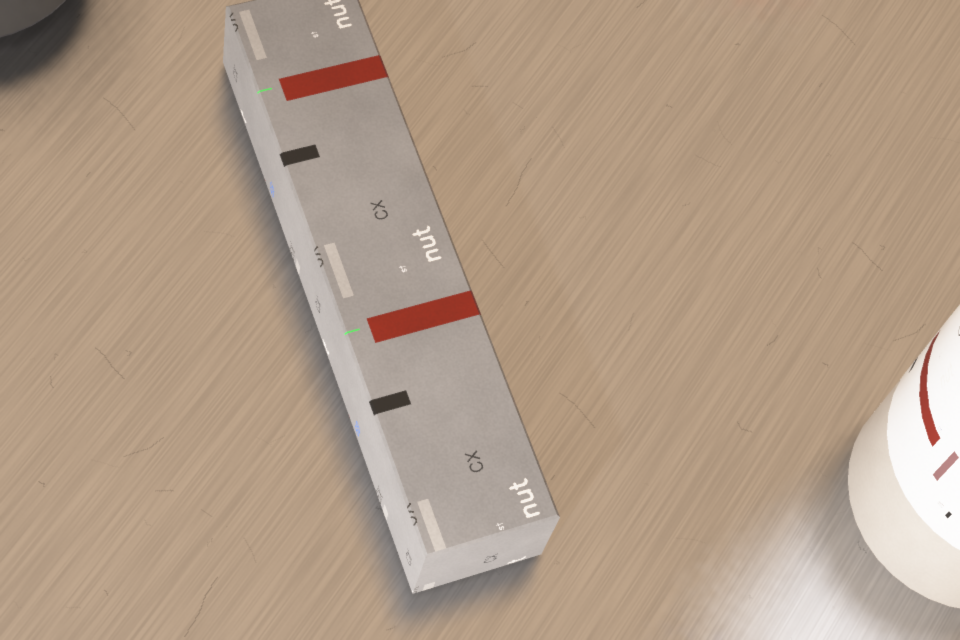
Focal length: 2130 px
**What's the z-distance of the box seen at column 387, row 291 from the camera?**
0.632 m

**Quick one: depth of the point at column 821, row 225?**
0.702 m

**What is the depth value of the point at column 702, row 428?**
0.665 m

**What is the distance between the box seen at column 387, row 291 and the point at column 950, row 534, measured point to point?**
0.178 m

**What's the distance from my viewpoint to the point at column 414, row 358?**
0.624 m

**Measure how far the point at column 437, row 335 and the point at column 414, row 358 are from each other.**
0.010 m

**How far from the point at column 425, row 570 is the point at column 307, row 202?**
0.117 m

